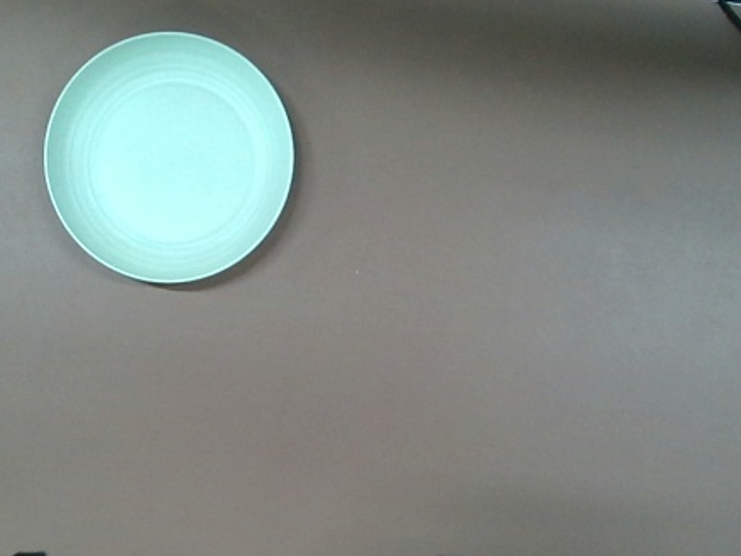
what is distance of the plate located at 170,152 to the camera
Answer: 61.0 cm
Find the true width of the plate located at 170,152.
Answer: 22.6 cm
